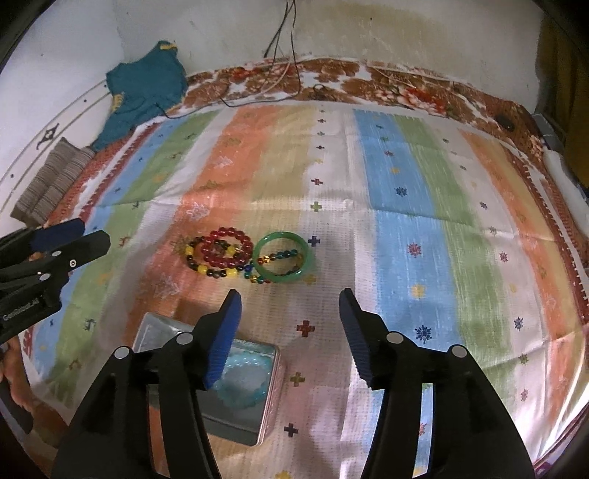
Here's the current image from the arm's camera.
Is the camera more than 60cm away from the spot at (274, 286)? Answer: no
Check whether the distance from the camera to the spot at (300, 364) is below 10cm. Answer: no
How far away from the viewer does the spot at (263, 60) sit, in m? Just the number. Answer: 0.726
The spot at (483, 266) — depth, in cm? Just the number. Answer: 25.2
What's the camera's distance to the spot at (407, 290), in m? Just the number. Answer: 0.248
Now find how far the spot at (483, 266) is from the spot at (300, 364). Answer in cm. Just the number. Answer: 29.8
